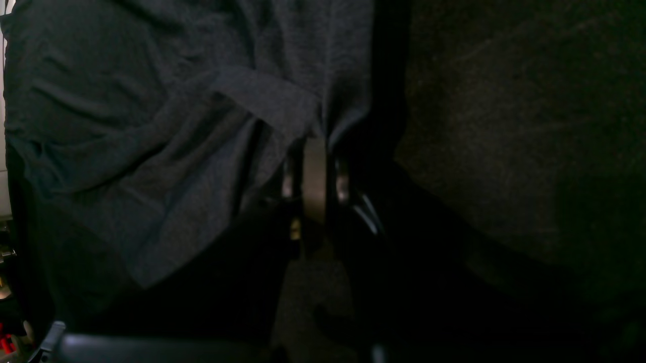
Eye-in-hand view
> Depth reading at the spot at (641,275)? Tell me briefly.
7.1 cm.
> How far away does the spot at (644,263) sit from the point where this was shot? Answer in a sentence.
It's roughly 7.1 cm from the lens.
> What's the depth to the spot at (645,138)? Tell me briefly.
Depth: 6.7 cm.
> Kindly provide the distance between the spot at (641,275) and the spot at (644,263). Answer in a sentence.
It comes to 0.3 cm.
